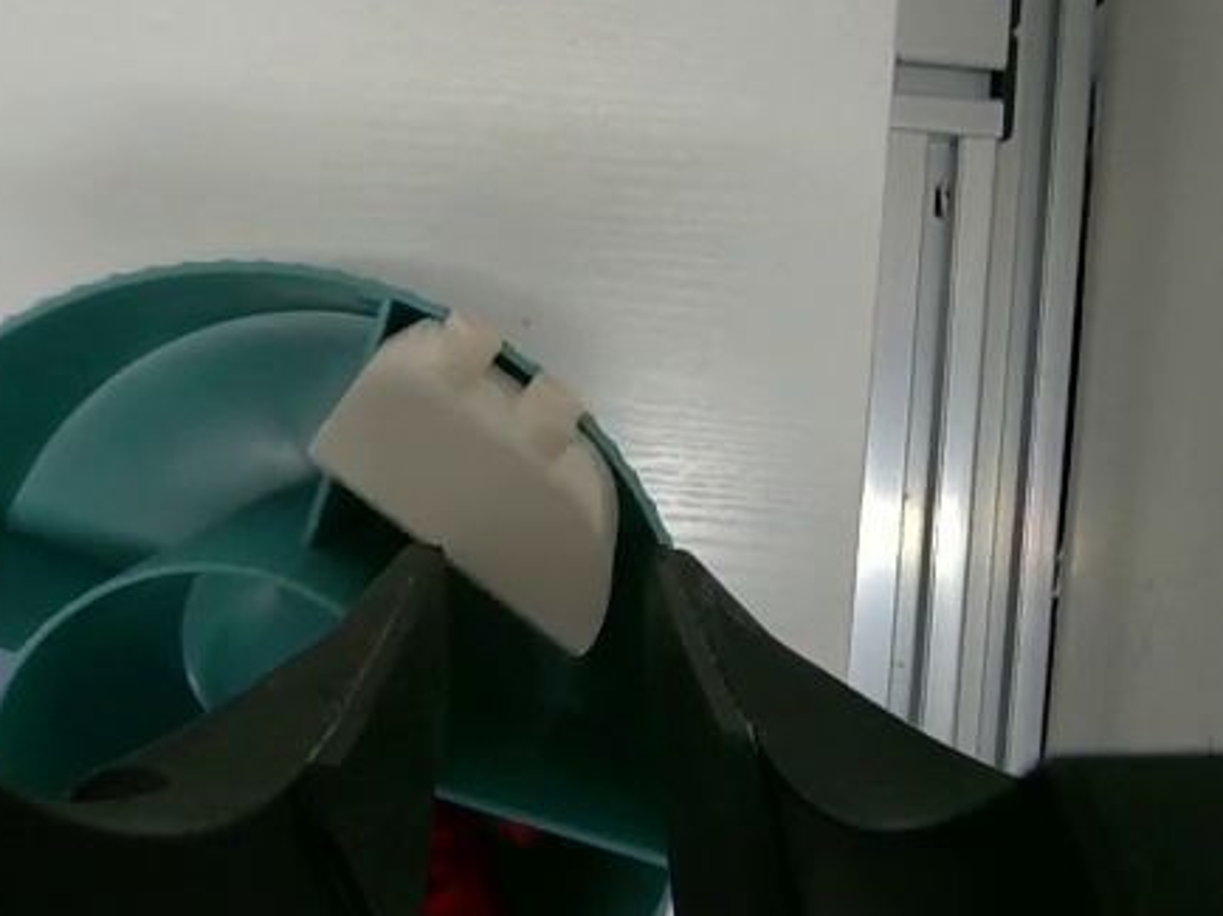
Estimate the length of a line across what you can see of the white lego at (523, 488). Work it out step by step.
Actual size ≈ 4.4 cm
Edge pixels: (363, 368), (614, 556)
Size in the image = √((614 - 363)² + (556 - 368)²) = 314 px
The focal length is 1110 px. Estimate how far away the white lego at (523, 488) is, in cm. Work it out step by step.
Depth = focal length × actual size / size in the image = 1110 × 4.4 / 314 = 15.6 cm
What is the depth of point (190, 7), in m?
0.264
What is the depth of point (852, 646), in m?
0.293
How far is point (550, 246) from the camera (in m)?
0.271
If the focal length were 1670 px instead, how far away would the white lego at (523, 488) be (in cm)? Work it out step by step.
Depth = focal length × actual size / size in the image = 1670 × 4.4 / 314 = 23.4 cm
